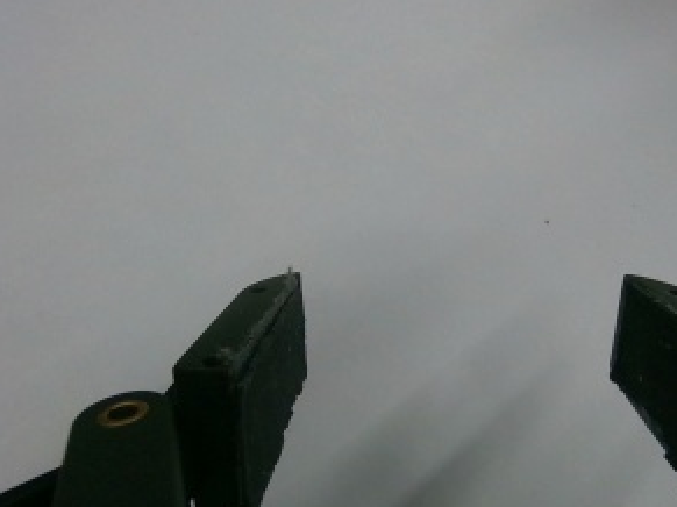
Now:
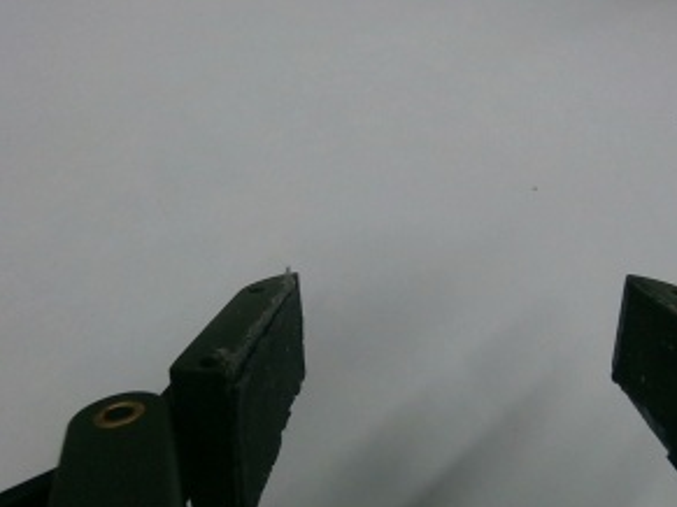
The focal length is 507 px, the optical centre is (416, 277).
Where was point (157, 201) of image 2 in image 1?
[149, 240]
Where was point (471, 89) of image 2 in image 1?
[477, 113]
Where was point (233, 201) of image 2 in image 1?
[230, 239]
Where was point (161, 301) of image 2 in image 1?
[154, 352]
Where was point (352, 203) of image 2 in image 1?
[355, 240]
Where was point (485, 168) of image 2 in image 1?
[493, 200]
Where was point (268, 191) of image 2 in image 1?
[267, 228]
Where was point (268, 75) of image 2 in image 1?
[267, 100]
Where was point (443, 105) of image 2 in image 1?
[449, 131]
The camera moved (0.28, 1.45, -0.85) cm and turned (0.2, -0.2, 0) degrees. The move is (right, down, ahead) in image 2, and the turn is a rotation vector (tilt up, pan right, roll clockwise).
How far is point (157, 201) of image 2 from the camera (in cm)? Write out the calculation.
Same point in image 1: (149, 240)
Lens distortion: small
Without the rotation = (149, 240) rotated by (-0.2, 0.2, 0) degrees = (151, 242)
Parallax in y = 242 - 201 = 41 px
Pixels from centre = 242 - 277 = -35 px
Depth = (focal length * move down - pixels from centre * move ahead) / parallax = (507 * 1.45 - (-35) * (-0.85)) / 41 = (735.15 - 29.75) / 41 = 705.4 / 41 = 17.2 cm
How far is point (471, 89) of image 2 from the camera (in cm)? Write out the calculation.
Same point in image 1: (477, 113)
Lens distortion: small
Without the rotation = (477, 113) rotated by (-0.2, 0.2, 0) degrees = (479, 115)
Parallax in y = 115 - 89 = 26 px
Pixels from centre = 115 - 277 = -162 px
Depth = (focal length * move down - pixels from centre * move ahead) / parallax = (507 * 1.45 - (-162) * (-0.85)) / 26 = (735.15 - 137.7) / 26 = 597.45 / 26 = 23.0 cm
